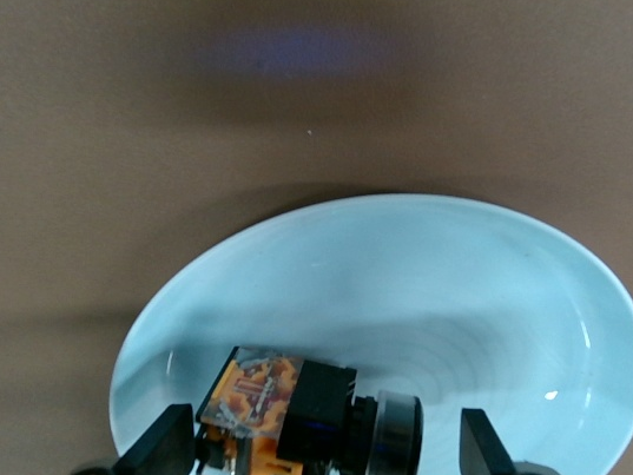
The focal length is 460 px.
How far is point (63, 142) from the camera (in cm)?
12.3
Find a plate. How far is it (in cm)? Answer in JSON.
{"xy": [459, 303], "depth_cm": 15.6}
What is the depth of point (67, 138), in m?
0.123
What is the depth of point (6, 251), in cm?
13.8
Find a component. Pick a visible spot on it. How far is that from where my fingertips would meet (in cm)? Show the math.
Where the fingertips would meet: pixel (331, 418), depth ≈ 16.4 cm
Component: pixel (281, 416), depth ≈ 13.6 cm
Forward = object depth − fingertip depth = 13.6 − 16.4 = -2.8 cm
Right of the fingertips ≈ -1.3 cm
Down from the fingertips ≈ -1.1 cm
Straight-line distance = √(forward² + right² + down²) = √((-2.8)² + (-1.3)² + (-1.1)²) = 3.3 cm
